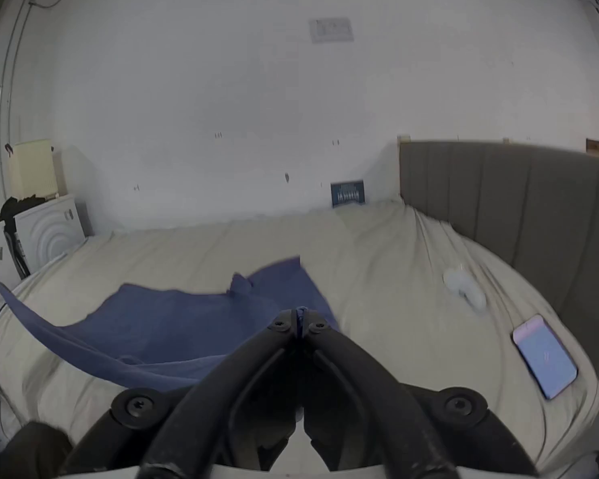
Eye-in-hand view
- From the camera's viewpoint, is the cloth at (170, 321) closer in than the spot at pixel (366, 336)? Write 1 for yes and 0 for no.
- 0
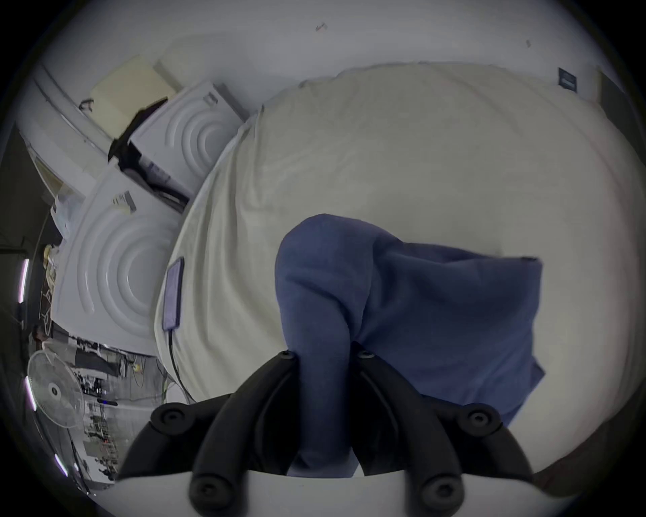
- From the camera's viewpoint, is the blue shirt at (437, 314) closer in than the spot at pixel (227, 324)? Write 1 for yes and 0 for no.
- 1
